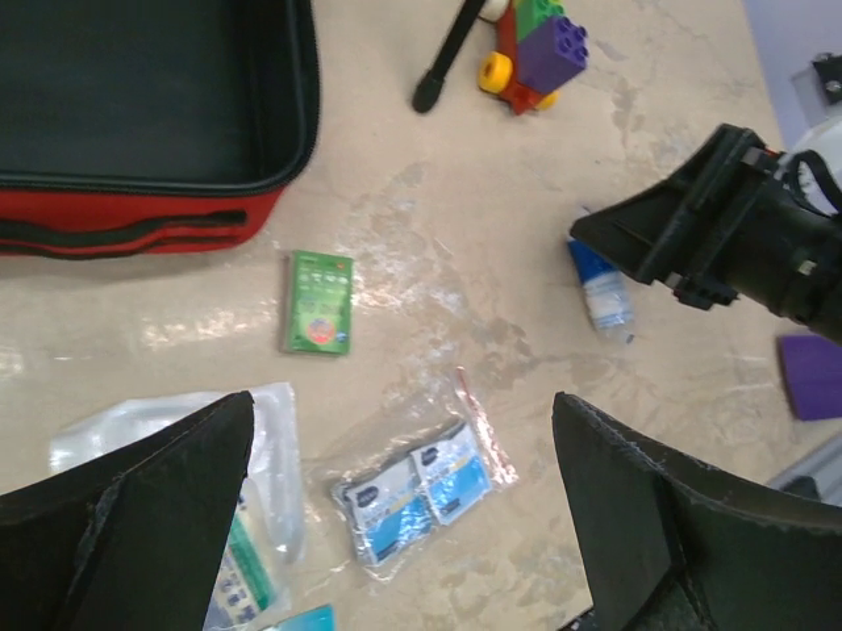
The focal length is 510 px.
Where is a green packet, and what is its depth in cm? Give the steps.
Location: (320, 276)
Edge pixels: (317, 353), (322, 254)
Apparent size = sqrt((322 - 317)^2 + (353 - 254)^2) = 99 px
Real size: about 5.7 cm
Distance from the camera = focal length * real size / apparent size = 510 * 5.7 / 99 = 29.4 cm
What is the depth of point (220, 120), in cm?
28.9
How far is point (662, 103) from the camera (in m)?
0.515
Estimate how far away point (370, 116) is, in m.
0.344
